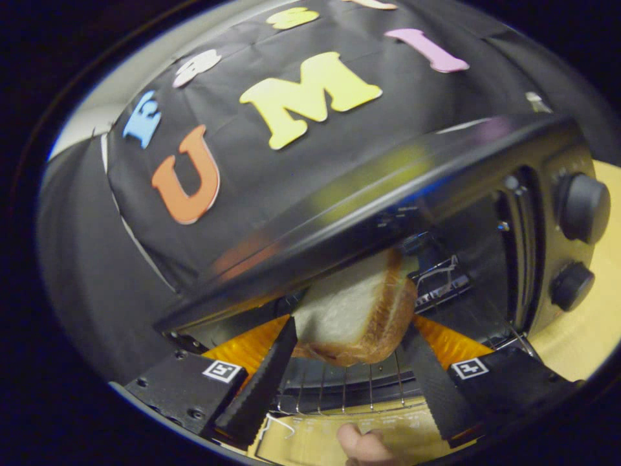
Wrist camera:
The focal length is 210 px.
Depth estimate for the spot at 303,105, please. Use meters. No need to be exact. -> 0.47 m
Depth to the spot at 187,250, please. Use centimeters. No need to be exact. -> 62 cm
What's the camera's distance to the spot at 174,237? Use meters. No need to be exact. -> 0.62 m
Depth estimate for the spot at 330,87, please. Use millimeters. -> 447 mm
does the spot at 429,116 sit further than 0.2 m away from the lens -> yes
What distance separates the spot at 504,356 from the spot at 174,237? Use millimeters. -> 802 mm
